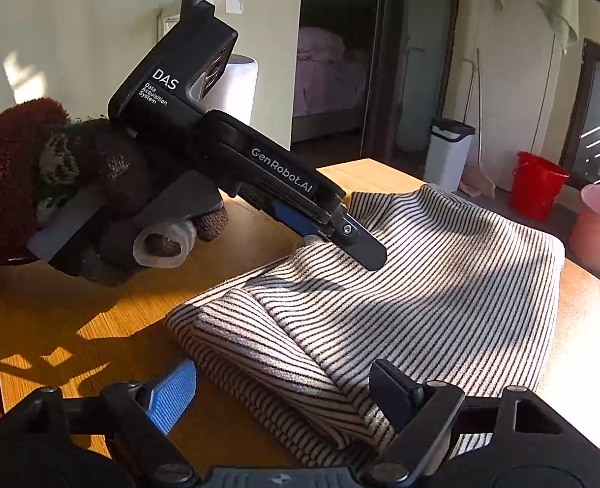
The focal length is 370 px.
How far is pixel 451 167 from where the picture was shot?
1.851 meters

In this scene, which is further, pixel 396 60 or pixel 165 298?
pixel 396 60

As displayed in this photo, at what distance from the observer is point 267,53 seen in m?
0.781

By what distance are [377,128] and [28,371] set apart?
1.657m

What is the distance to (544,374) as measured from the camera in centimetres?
21.4

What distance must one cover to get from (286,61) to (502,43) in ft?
5.653

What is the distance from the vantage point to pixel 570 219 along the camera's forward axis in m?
1.807

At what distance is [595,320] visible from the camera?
272 mm

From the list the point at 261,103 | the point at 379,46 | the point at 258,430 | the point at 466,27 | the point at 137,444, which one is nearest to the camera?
the point at 137,444

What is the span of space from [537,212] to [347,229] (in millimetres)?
2072

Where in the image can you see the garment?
(424,290)

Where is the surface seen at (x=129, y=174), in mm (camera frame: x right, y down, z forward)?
(-88, -38, 175)

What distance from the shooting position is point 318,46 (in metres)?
1.831

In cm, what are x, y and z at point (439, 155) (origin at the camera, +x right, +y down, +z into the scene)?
(74.0, -47.7, 182.3)

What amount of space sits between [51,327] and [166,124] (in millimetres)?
171

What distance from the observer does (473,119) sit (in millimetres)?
1964

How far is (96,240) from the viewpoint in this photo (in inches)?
7.42

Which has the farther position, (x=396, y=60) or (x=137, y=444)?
(x=396, y=60)
